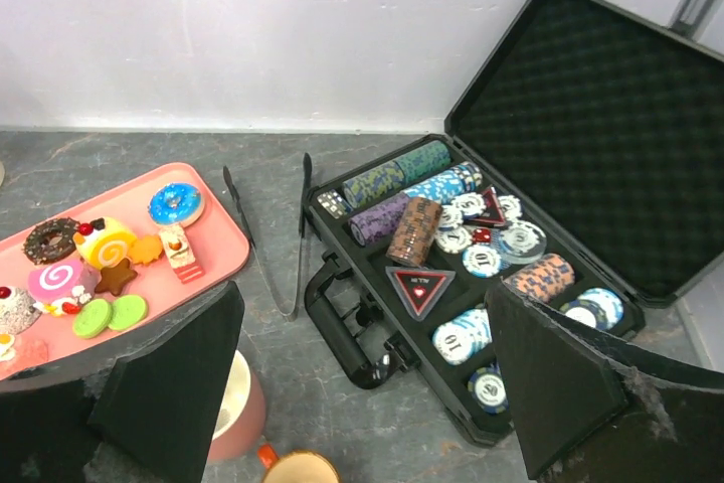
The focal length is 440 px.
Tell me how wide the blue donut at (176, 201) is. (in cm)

6.5 centimetres

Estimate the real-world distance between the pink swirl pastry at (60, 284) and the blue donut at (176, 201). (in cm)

15.3 centimetres

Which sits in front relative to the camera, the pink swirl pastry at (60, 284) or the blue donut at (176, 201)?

The pink swirl pastry

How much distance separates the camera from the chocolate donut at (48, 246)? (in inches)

19.7 inches

